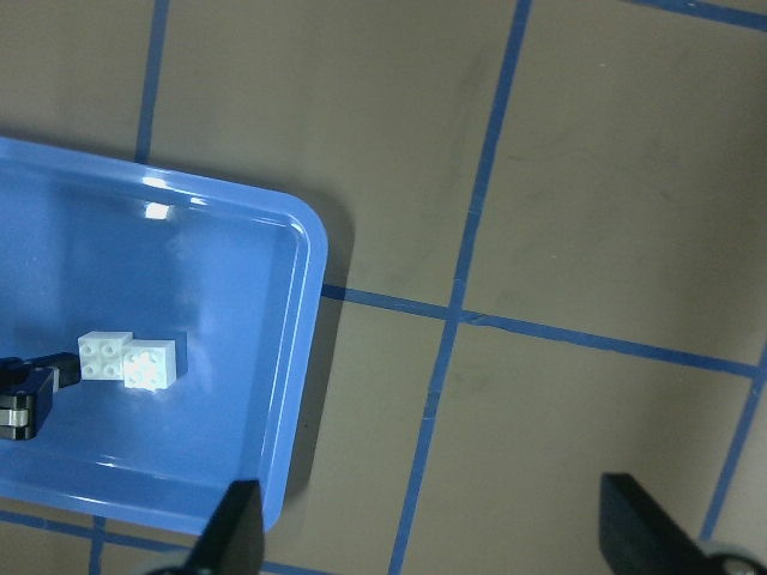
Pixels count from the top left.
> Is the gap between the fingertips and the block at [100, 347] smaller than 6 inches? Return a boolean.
false
